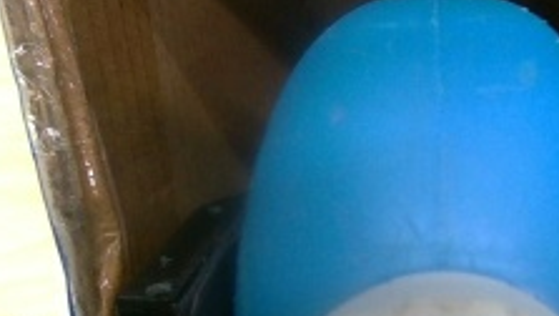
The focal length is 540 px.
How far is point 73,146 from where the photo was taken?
0.266ft

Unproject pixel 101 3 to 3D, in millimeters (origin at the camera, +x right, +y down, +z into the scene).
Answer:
(-25, -22, 87)

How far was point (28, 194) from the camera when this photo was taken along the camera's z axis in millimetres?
280

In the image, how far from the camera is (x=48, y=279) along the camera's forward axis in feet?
0.935

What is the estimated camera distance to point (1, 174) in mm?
281

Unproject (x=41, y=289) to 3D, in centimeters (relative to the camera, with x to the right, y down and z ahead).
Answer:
(-11.5, 6.5, 28.7)

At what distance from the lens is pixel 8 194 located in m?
0.282

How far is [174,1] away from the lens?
4.24 inches

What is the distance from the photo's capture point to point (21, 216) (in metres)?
0.282

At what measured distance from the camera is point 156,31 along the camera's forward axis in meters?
0.101
